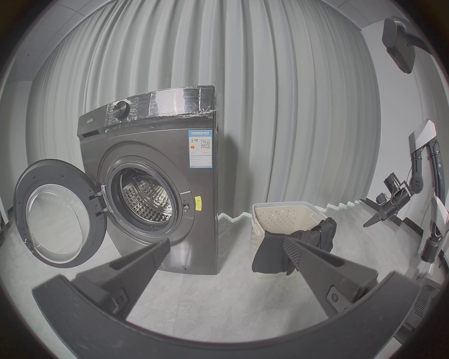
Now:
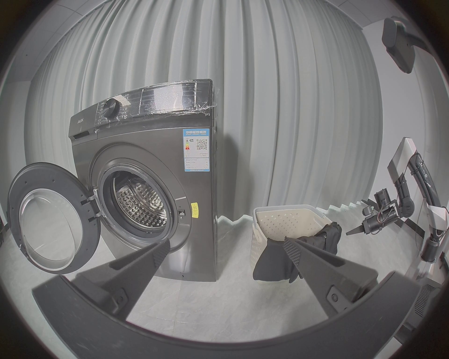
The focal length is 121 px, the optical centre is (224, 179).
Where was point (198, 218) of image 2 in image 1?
[201, 211]
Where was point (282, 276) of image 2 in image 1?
[279, 269]
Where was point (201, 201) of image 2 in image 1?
[204, 195]
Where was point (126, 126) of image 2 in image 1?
[135, 126]
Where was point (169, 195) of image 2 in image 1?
[175, 190]
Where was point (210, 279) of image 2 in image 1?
[211, 272]
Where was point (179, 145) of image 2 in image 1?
[185, 145]
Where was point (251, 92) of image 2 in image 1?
[250, 94]
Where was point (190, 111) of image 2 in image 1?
[195, 114]
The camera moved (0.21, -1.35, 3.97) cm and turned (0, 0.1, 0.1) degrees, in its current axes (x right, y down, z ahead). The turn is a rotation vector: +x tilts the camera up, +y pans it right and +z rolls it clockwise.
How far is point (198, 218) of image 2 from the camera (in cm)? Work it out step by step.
Match in image 1: (201, 211)
Lens distortion: small
Corrected for the turn = (201, 211) rotated by (0, -0.1, -0.1) degrees = (201, 211)
Parallax in y = 211 - 218 = -7 px, too small to triangulate
Estimated depth ≈ 37.6 cm
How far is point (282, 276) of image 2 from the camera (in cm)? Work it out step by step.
Match in image 1: (279, 269)
Lens distortion: too large to triangulate
Estimated depth ≈ 39.9 cm
